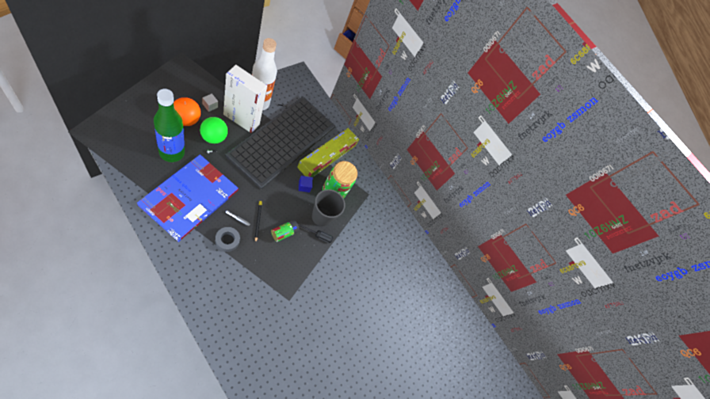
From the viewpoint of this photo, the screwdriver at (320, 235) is 43.6 in away.
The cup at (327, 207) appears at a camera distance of 45.2 in.
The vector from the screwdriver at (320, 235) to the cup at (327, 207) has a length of 3.3 in.
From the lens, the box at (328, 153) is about 46.9 in away.
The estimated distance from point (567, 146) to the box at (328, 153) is 23.2 in.
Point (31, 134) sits 65.8 in from the camera.
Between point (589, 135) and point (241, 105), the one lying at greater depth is point (241, 105).
